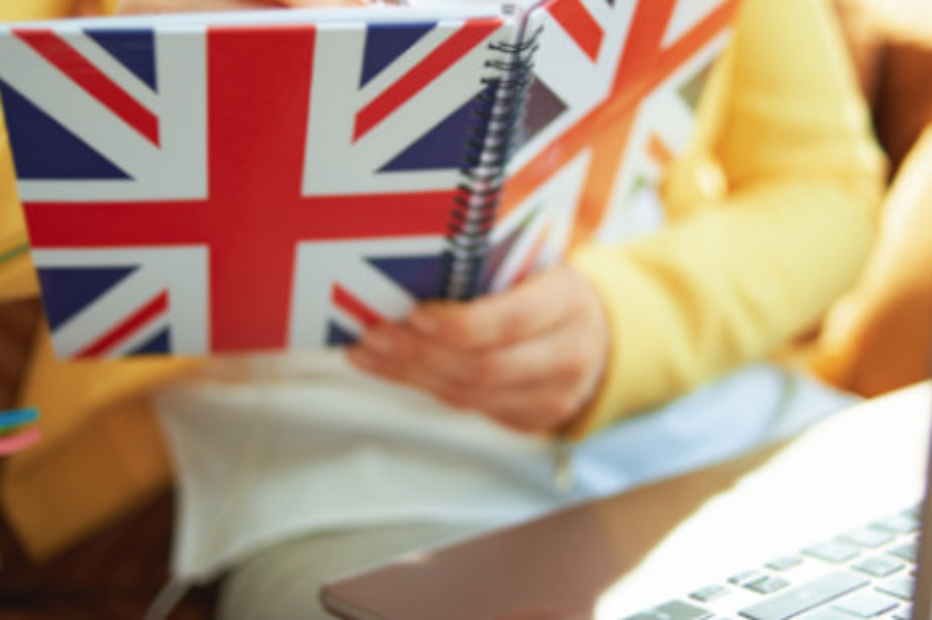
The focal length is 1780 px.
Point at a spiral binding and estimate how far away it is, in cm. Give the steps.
Position in the image: (488, 162)
Endpoints: (453, 298), (520, 37)
Size in pixels = √((520 - 453)² + (298 - 37)²) = 269 px
Actual size ≈ 11.5 cm
Distance from the camera = focal length · actual size / size in pixels = 1780 · 11.5 / 269 = 76.1 cm
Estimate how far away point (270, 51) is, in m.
0.671
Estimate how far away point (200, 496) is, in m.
1.002
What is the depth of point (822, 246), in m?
1.071
